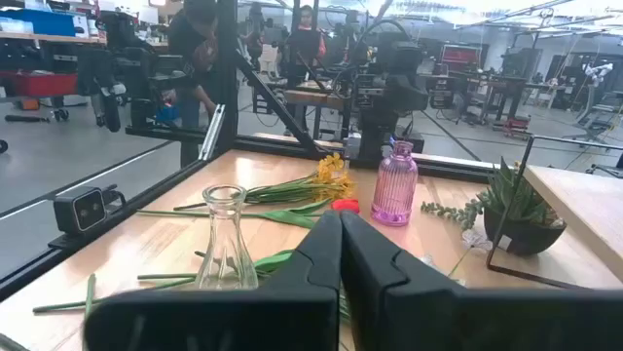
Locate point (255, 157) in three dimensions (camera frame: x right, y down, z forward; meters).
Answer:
(-0.131, -0.036, 0.743)

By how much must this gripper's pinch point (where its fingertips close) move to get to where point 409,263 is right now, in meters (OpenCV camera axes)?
(0.011, 0.001, -0.041)

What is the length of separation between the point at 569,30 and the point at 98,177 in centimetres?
541.2

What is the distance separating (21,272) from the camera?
1.063 ft

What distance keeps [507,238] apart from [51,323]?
1.738 ft

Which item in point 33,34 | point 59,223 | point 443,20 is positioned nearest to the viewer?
point 59,223

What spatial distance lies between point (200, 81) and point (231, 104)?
11.6 centimetres

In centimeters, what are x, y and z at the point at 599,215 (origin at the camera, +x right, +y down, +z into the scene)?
(21.7, 3.3, 23.6)

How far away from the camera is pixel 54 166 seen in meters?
2.534

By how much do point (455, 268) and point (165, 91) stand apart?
756 mm

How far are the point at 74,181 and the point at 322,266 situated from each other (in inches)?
111.55

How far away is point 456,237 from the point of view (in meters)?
0.481

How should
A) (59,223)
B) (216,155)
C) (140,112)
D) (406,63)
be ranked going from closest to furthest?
(59,223), (406,63), (216,155), (140,112)

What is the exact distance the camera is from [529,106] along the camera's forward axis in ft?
13.922

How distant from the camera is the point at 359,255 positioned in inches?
3.04

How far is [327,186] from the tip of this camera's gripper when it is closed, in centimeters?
42.7

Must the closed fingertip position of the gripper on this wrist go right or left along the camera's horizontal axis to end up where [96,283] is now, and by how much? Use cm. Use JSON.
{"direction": "left", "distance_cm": 23.1}

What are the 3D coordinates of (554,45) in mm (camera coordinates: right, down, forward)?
(3114, -1628, 4015)

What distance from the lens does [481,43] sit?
4360mm

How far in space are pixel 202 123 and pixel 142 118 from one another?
0.500ft

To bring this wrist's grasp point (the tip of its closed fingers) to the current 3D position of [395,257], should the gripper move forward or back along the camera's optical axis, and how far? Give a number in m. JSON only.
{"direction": "back", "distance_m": 0.038}

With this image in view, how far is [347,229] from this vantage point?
8.9 centimetres

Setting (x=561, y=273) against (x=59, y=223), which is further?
(x=561, y=273)

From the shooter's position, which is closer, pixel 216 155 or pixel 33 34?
pixel 216 155

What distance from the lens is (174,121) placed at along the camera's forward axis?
32.72 inches

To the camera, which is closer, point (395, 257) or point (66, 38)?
point (395, 257)

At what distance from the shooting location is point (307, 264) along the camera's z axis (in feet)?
0.221
